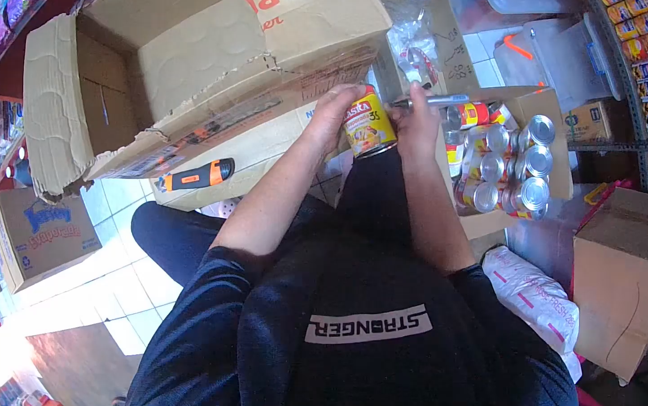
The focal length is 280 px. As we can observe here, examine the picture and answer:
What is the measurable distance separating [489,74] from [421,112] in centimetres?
79.3

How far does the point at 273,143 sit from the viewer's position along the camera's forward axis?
48.0 centimetres

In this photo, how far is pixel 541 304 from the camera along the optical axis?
566 millimetres

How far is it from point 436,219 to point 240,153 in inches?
13.58

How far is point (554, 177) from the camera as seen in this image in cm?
55.5

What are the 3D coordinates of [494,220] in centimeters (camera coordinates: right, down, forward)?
(62.0, 7.2, 86.4)

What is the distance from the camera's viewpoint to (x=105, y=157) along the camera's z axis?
0.26 meters

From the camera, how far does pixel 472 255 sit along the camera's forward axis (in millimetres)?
348

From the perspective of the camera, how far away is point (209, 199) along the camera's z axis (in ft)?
1.69

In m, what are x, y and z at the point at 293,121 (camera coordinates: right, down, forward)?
(-0.055, -0.144, 0.476)

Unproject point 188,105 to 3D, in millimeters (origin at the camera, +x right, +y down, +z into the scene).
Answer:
(-145, -102, 254)

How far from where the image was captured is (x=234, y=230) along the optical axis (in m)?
0.30

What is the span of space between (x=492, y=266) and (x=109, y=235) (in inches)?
57.59

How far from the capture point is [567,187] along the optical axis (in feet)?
1.68

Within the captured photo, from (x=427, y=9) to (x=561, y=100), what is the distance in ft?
1.87

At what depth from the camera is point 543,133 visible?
1.513 feet
